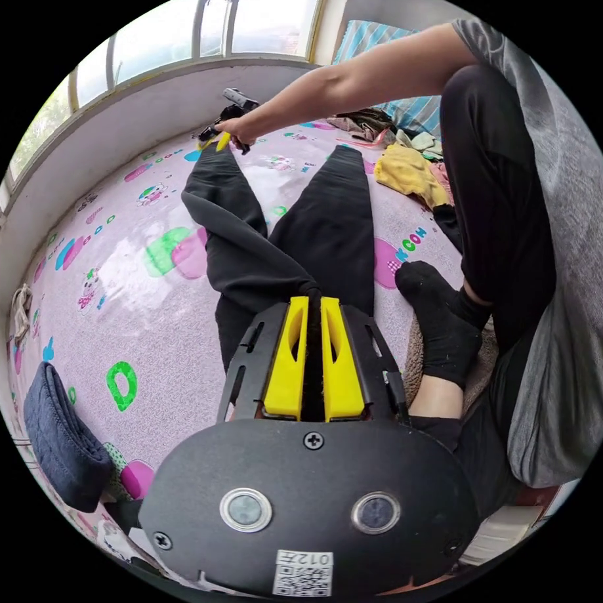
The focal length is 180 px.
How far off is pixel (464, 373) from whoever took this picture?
Approximately 0.227 m

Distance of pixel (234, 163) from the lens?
Approximately 0.500 m

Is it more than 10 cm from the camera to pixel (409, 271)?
Yes

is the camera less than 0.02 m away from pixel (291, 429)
No

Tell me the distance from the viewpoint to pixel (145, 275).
Approximately 0.330 m

